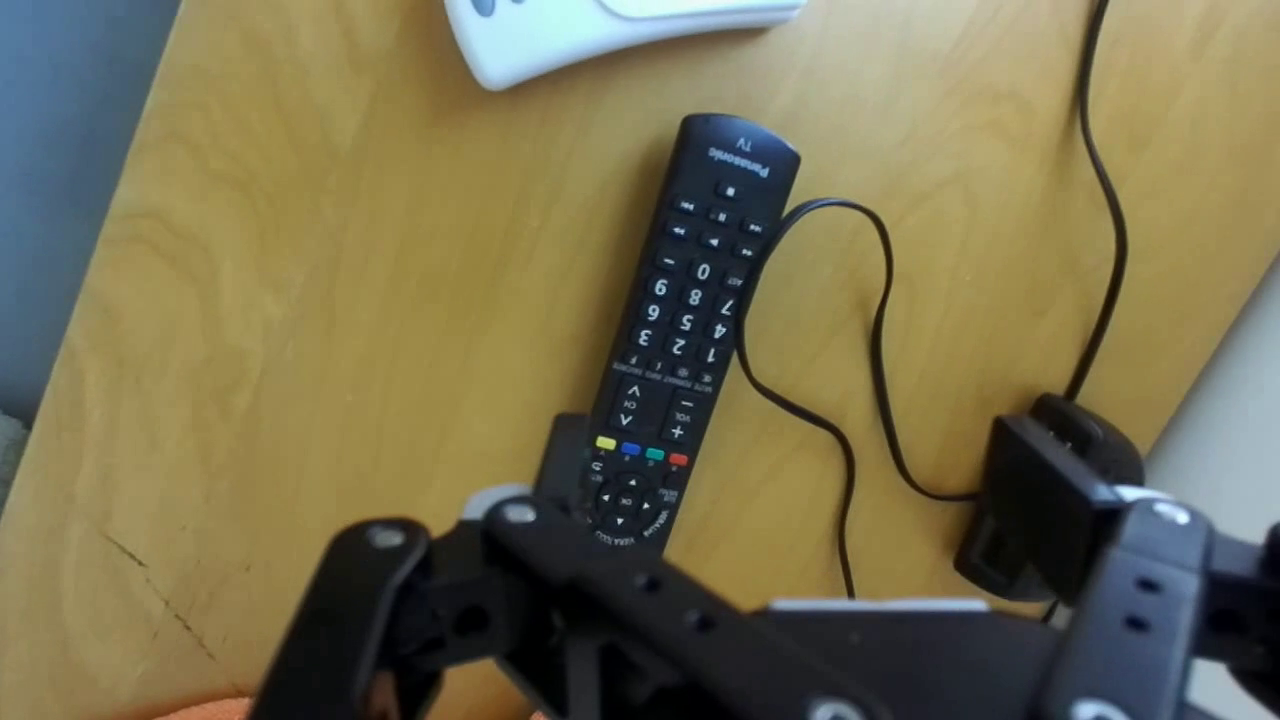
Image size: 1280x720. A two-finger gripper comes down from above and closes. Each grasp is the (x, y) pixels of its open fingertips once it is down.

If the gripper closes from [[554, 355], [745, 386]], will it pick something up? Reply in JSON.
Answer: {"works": true}

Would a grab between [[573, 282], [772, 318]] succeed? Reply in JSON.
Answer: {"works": true}

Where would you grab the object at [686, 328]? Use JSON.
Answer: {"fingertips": [[590, 303], [744, 346]]}

